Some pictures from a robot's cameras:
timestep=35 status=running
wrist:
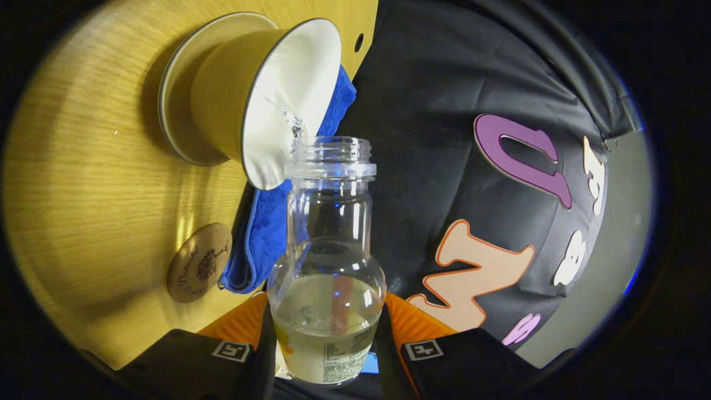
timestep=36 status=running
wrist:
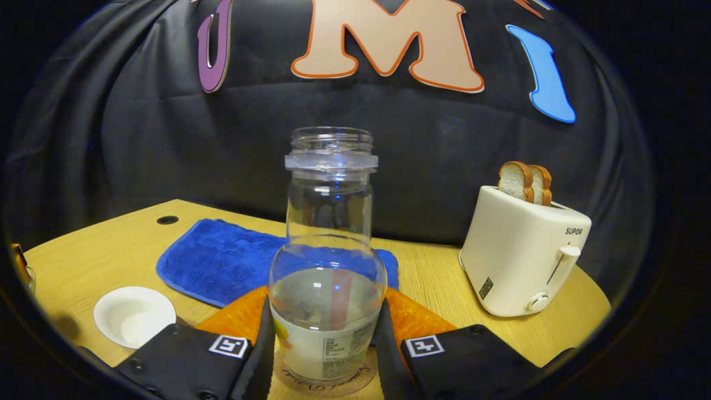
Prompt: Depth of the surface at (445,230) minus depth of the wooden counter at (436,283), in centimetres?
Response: The gap is 11.4 cm.

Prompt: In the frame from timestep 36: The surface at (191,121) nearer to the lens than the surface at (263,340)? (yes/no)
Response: No.

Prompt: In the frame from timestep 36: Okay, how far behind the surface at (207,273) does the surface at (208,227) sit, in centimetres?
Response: Looks like 10.3 cm.

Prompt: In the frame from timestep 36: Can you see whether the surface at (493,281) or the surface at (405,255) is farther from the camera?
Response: I think the surface at (405,255).

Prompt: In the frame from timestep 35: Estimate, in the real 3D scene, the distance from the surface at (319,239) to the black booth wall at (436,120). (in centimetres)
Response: Estimated: 48.4 cm.

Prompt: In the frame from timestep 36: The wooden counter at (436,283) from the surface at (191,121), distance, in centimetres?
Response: ~63.4 cm

